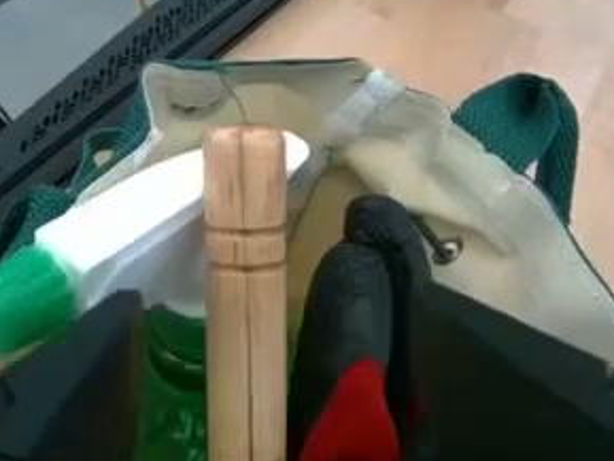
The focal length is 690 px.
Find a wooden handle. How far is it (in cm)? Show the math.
Position in the image: (241, 149)
Opposite edges: (207, 346), (285, 346)
Span in the image = 285 - 207 = 78 px
Actual span ≈ 1.6 cm
Distance from the camera = focal length * actual span / span in the image = 690 * 1.6 / 78 = 14.2 cm
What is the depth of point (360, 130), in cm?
20.0
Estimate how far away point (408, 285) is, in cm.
15.4
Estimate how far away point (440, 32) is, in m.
0.47
